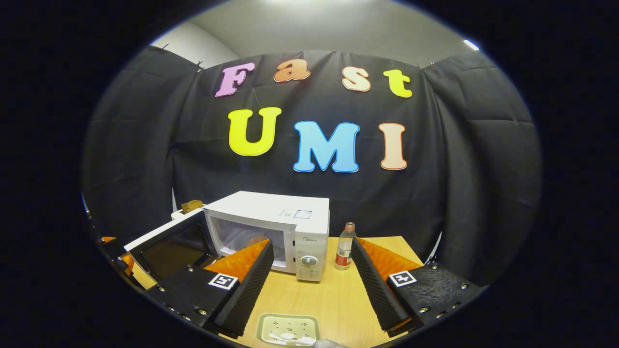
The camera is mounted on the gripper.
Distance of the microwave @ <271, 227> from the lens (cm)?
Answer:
36.9 cm
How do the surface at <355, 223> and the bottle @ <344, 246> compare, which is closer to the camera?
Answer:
the bottle @ <344, 246>
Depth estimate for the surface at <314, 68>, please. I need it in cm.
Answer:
73.3 cm
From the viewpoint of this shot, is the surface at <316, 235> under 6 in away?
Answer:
no
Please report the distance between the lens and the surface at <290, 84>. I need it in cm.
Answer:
74.7 cm
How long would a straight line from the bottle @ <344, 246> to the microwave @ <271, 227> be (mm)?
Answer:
232 mm
